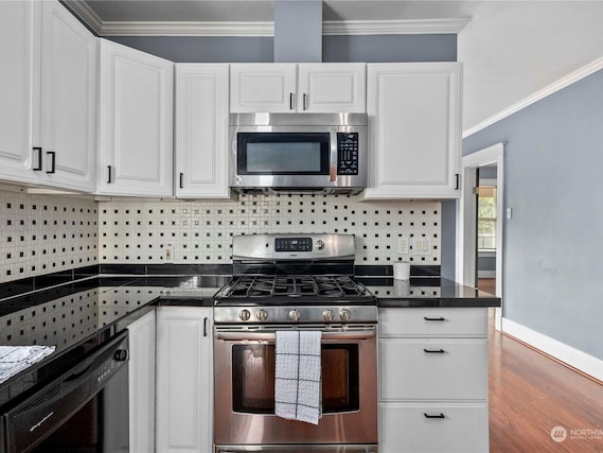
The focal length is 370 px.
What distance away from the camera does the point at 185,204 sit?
2.30 meters

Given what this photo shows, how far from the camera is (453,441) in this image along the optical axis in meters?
1.72

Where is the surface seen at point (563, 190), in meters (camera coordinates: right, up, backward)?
(2.45, 0.34, -3.50)

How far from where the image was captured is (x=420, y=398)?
172cm

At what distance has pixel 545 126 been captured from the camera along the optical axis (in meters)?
3.75

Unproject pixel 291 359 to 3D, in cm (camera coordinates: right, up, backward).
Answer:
(-4, -58, -161)

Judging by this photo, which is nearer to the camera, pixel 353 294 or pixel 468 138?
pixel 353 294

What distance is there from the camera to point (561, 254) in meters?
3.52

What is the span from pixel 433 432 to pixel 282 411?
0.72 meters

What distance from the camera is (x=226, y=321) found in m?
1.66

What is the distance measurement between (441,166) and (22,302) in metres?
2.14

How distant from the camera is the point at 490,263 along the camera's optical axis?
28.0 ft

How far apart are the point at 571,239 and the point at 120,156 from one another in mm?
3743

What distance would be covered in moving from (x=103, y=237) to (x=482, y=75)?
340 cm

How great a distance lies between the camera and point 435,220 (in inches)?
92.7

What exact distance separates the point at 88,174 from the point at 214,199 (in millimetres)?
709

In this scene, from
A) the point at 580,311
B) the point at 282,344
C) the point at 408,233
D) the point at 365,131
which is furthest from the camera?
the point at 580,311

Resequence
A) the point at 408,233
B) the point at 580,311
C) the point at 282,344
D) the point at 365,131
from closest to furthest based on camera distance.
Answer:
the point at 282,344 → the point at 365,131 → the point at 408,233 → the point at 580,311

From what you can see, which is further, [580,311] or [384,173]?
[580,311]

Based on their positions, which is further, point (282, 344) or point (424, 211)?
point (424, 211)

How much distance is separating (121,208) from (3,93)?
1159mm

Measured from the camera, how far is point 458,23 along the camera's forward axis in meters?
2.30

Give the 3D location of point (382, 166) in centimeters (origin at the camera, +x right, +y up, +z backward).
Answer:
(44, 33, -203)
